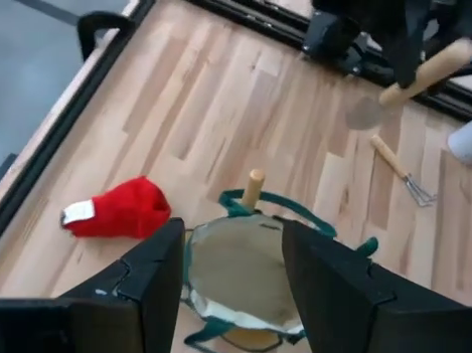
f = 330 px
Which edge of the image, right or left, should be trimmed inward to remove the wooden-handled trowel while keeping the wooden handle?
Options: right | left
right
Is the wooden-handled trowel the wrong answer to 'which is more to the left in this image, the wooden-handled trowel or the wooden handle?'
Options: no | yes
yes
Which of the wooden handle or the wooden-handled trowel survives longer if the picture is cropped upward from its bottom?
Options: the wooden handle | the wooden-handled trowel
the wooden-handled trowel
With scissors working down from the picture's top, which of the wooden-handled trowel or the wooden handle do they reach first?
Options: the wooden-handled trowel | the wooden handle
the wooden-handled trowel
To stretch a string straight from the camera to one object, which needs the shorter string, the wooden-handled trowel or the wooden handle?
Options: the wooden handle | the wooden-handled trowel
the wooden-handled trowel
